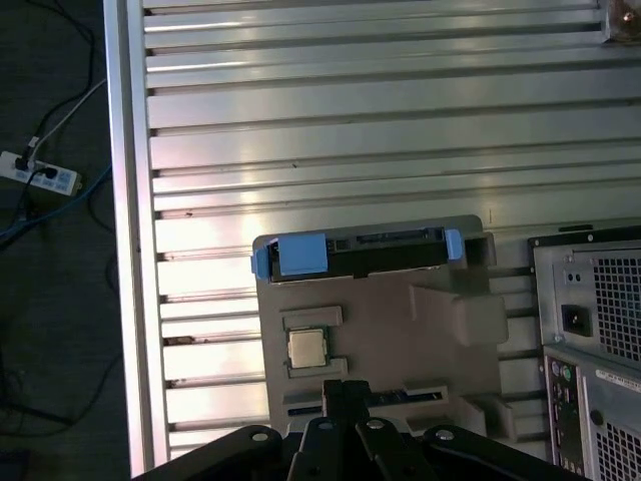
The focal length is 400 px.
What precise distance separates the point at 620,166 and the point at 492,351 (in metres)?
0.224

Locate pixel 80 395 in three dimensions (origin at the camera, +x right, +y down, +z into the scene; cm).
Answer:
(-71.3, 44.6, 117.5)

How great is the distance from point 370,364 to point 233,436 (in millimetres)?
272

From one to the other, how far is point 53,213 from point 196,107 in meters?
1.058

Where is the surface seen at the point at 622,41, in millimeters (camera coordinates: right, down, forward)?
(304, -205, 394)

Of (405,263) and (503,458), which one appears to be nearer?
(503,458)

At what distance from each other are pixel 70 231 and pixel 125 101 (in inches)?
39.16

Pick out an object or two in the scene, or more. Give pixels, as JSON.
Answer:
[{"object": "grey holder", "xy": [442, 321]}]

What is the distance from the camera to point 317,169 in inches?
15.04

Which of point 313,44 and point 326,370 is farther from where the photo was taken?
point 313,44

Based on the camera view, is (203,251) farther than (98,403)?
No

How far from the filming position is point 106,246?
3.921 feet

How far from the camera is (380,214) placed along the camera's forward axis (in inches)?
15.00

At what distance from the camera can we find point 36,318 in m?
1.178

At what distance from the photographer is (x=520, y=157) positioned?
387mm

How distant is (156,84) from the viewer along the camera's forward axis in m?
0.381

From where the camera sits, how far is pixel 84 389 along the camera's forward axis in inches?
46.29

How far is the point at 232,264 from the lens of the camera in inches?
14.76
